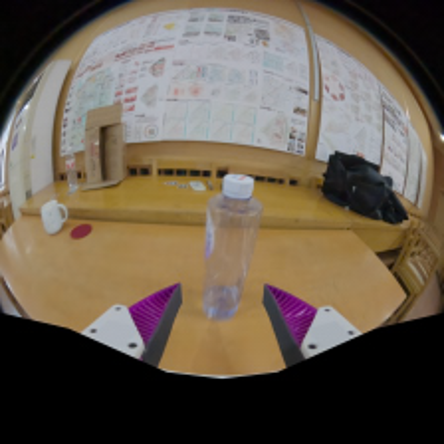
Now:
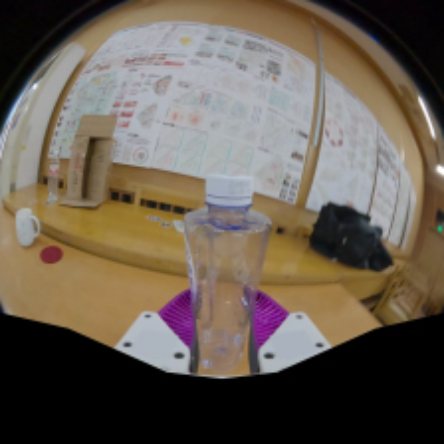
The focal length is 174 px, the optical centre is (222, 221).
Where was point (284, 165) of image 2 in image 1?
[288, 120]
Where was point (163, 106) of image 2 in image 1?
[163, 85]
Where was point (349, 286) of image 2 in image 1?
[363, 235]
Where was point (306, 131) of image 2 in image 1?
[305, 88]
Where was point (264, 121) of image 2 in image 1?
[262, 83]
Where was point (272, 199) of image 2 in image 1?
[281, 152]
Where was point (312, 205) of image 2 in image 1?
[321, 156]
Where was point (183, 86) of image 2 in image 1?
[178, 64]
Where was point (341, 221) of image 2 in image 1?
[349, 168]
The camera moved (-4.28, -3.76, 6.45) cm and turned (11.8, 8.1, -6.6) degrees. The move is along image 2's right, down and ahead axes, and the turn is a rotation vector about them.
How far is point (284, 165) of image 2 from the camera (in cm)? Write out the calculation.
In image 1: (288, 120)
Lens distortion: too large to triangulate
Estimated depth ≈ 90.9 cm
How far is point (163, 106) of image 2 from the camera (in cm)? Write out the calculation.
In image 1: (163, 85)
Lens distortion: too large to triangulate
Estimated depth ≈ 70.3 cm
